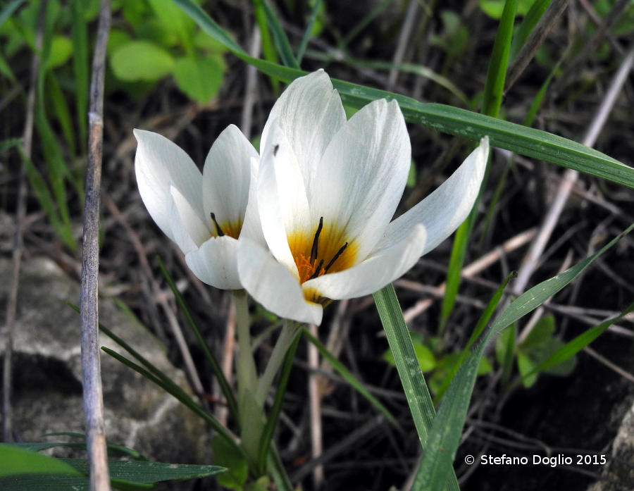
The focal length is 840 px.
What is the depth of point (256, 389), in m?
0.163
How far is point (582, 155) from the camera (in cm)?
15.0
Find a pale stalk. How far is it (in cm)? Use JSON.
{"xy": [244, 346], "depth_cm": 15.9}
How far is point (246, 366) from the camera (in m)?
0.160
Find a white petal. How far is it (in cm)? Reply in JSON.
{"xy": [364, 174], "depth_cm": 14.7}
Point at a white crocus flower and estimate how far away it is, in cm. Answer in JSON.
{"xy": [342, 201], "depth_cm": 14.9}
